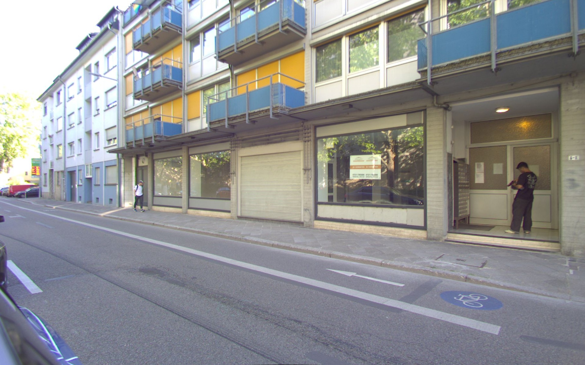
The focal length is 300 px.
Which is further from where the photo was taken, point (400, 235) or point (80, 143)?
point (80, 143)

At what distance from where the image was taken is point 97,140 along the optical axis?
2505 cm

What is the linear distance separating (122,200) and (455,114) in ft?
66.8

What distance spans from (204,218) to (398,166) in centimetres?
1012

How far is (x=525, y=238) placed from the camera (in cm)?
718

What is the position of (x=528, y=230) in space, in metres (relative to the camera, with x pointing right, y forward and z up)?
(5.79, 7.31, -1.14)

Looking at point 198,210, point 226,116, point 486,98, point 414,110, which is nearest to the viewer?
point 486,98

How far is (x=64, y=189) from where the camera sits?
1291 inches

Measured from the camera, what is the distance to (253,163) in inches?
480

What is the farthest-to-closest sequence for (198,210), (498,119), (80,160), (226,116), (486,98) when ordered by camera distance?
(80,160)
(198,210)
(226,116)
(498,119)
(486,98)

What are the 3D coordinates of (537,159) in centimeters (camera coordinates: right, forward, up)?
(673, 821, 58)

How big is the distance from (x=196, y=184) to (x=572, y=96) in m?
14.4

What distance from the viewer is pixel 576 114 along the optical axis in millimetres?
5897

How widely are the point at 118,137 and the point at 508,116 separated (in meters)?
21.9

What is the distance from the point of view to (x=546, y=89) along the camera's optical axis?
639 centimetres

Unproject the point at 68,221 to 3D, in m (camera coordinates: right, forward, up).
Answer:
(-10.43, 14.42, -1.86)

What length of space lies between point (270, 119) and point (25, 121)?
93.4 meters

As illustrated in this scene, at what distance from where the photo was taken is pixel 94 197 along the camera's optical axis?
24845 mm

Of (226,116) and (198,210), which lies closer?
(226,116)

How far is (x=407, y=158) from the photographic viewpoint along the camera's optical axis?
16.5 m

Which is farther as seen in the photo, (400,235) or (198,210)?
(198,210)

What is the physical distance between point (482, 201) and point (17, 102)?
10211 cm

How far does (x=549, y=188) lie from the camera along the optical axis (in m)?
8.04
